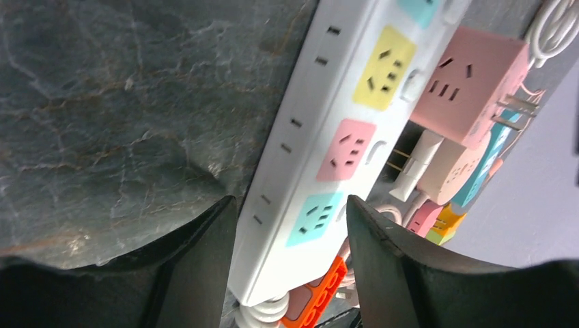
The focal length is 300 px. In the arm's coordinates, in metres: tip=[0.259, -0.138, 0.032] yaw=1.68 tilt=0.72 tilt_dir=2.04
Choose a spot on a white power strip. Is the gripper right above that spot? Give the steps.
White power strip: pixel (377, 40)
Where the gripper would land: (290, 201)
Gap right in the image ≈ 0.040 m
Gap up in the image ≈ 0.073 m
Image right, in the arm's axes = (cos(yaw), sin(yaw)) = (cos(1.68), sin(1.68)) = (-0.109, 0.994)
Image up, in the arm's axes = (-sin(yaw), cos(yaw)) = (-0.994, -0.109)
Move = gap right × image right + gap up × image up = 0.040 × (-0.109, 0.994) + 0.073 × (-0.994, -0.109) = (-0.077, 0.032) m
Target = tip + move = (0.259, -0.138) + (-0.077, 0.032) = (0.182, -0.106) m
Distance to move = √((-0.077)² + 0.032²) = 0.083 m
Lined up (within 0.02 m)? 0.083 ≥ 0.02, so no
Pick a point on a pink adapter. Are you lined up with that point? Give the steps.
Pink adapter: pixel (481, 71)
Where the gripper would land: (290, 201)
Gap right in the image ≈ 0.111 m
Gap up in the image ≈ 0.050 m
Image right, in the arm's axes = (cos(yaw), sin(yaw)) = (cos(1.68), sin(1.68)) = (-0.109, 0.994)
Image up, in the arm's axes = (-sin(yaw), cos(yaw)) = (-0.994, -0.109)
Move = gap right × image right + gap up × image up = 0.111 × (-0.109, 0.994) + 0.050 × (-0.994, -0.109) = (-0.062, 0.105) m
Target = tip + move = (0.259, -0.138) + (-0.062, 0.105) = (0.197, -0.033) m
Distance to move = √((-0.062)² + 0.105²) = 0.122 m
Lined up (within 0.02 m)? 0.122 ≥ 0.02, so no
